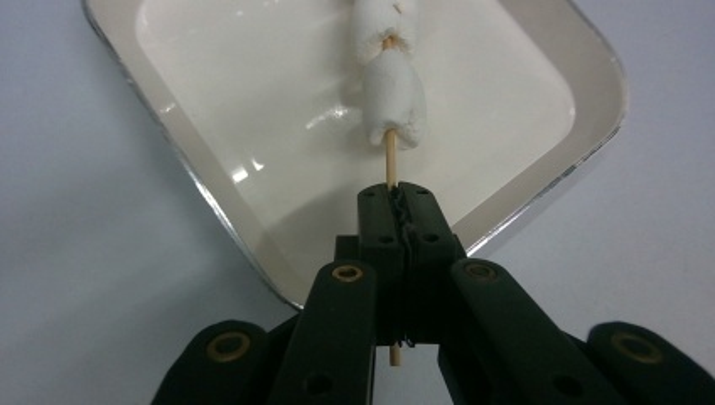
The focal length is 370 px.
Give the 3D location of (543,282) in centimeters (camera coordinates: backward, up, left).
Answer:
(-13.1, -2.9, -6.7)

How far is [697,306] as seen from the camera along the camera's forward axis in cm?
13.7

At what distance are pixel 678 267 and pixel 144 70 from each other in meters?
0.209

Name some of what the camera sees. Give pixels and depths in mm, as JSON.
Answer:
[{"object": "tray", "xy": [580, 127], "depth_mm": 143}]

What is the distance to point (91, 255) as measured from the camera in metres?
0.113

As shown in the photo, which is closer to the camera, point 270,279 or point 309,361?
point 309,361

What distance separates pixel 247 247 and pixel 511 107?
0.372 feet

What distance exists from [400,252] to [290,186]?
6.0 centimetres

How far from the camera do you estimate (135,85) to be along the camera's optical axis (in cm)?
10.8

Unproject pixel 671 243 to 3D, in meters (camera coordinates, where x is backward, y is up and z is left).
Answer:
(-0.142, -0.016, -0.123)

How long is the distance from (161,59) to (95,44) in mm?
24

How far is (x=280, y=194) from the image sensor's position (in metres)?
0.124

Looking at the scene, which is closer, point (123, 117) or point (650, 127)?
point (123, 117)

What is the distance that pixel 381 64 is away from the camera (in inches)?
3.95

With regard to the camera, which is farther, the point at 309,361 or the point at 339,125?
the point at 339,125

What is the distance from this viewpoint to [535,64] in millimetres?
151

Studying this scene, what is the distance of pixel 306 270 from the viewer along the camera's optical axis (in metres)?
0.119

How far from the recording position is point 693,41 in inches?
6.68
